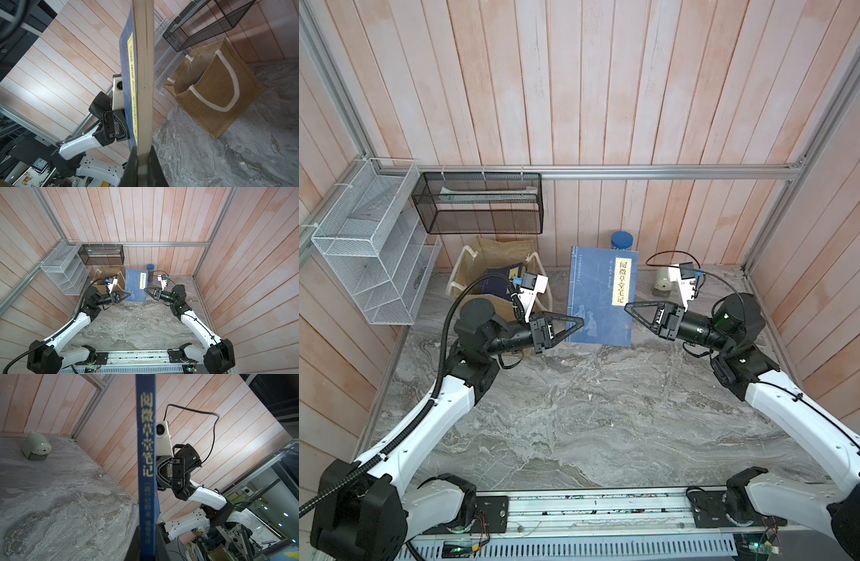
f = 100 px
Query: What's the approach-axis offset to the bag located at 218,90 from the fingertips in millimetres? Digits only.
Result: 279
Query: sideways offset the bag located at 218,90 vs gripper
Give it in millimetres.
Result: right 267
